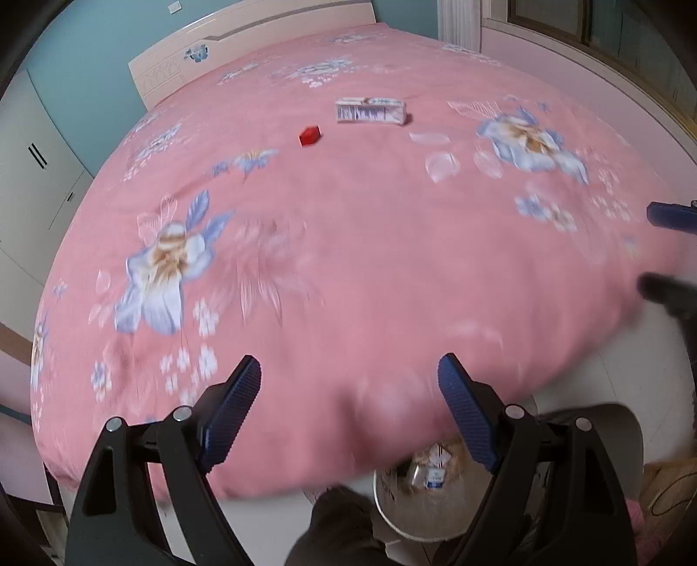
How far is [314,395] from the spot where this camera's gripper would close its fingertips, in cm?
7.7

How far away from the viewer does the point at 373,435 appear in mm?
177

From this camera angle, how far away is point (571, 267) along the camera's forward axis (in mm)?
195

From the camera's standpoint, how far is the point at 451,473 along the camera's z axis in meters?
0.526

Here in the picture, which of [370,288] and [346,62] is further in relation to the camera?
[346,62]

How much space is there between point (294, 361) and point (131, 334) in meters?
0.257

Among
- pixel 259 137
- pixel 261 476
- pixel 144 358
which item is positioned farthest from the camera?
pixel 259 137

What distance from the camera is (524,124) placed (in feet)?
1.125

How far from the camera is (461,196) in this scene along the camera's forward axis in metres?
0.273

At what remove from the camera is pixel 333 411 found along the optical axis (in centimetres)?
18.1

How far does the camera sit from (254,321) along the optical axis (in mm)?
229

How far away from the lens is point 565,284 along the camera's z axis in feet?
0.626

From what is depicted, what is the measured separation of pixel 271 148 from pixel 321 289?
30.1 centimetres

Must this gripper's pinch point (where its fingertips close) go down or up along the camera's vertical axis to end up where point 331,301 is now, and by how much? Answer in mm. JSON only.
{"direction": "up", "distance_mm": 24}

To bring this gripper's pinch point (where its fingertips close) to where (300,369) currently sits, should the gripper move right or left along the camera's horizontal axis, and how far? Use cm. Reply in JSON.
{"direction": "left", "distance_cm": 3.9}

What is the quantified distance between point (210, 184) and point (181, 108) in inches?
38.83

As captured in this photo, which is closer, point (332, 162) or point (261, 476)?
point (261, 476)

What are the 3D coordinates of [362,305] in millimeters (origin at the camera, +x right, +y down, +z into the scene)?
(8, 13, 216)

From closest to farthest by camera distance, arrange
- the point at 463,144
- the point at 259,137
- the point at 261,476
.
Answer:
the point at 261,476, the point at 463,144, the point at 259,137

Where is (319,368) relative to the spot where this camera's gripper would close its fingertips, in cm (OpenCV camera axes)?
(-2.4, 2.5, 6.4)

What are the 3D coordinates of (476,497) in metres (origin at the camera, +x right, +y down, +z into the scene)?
(0.319, 0.535, 0.471)

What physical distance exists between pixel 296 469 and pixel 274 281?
175 millimetres

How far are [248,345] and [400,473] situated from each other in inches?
23.07

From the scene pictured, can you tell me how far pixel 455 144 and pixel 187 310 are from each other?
41.0 centimetres

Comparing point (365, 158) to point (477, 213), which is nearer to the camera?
point (477, 213)

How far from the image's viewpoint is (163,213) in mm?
366

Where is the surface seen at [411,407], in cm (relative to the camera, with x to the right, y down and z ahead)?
(4.3, 8.5, 17.7)
